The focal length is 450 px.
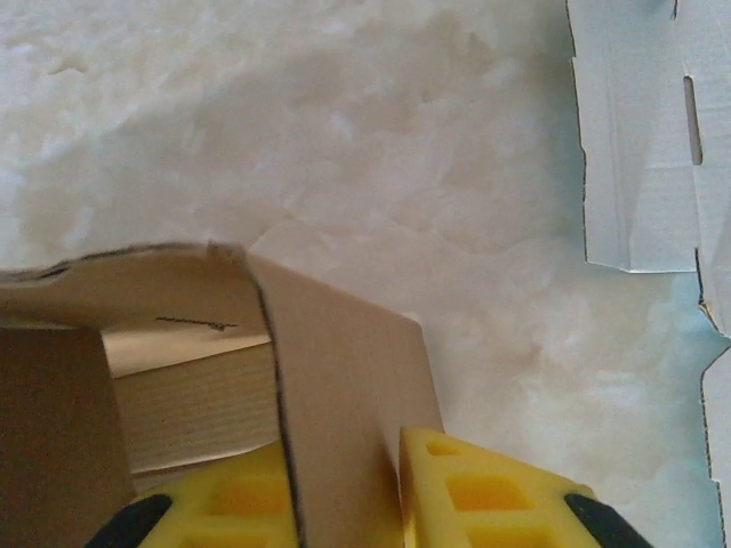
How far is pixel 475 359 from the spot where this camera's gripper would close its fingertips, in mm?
108

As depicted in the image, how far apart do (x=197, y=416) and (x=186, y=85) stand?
17.9cm

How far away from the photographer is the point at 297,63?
0.236 meters

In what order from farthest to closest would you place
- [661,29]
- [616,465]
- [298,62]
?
[298,62] > [661,29] > [616,465]

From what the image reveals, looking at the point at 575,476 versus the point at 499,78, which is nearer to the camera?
the point at 575,476

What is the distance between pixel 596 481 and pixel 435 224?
12.3 centimetres

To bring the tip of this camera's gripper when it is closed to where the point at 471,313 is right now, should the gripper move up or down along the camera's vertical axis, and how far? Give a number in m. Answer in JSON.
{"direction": "up", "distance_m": 0.020}

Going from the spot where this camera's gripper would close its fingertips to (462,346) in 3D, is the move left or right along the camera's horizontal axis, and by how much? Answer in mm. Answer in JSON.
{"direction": "right", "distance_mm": 41}

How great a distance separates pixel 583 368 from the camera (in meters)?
0.181

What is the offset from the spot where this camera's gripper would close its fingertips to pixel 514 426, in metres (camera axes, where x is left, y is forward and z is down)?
(-0.060, 0.090, 0.025)

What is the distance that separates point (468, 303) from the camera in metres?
0.196

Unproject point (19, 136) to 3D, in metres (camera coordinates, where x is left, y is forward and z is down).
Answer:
(0.213, 0.273, -0.088)

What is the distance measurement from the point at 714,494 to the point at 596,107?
16.1cm

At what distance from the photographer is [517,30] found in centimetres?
21.1

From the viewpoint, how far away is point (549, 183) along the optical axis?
0.196m

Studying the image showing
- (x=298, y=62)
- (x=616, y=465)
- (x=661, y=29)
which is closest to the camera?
(x=616, y=465)

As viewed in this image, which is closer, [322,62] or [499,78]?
[499,78]

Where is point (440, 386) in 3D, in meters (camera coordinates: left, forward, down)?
(-0.032, 0.193, 0.046)

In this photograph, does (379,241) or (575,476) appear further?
(379,241)

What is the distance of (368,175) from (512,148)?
6.7 cm

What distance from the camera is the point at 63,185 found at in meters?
0.259

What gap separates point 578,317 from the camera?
184 millimetres

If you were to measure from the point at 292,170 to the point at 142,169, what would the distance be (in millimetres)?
90

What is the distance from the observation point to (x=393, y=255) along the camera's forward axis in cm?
20.7

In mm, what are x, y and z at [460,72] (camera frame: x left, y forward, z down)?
(-45, 214, -99)

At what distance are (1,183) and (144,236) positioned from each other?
0.370 ft

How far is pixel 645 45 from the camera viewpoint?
19.6 centimetres
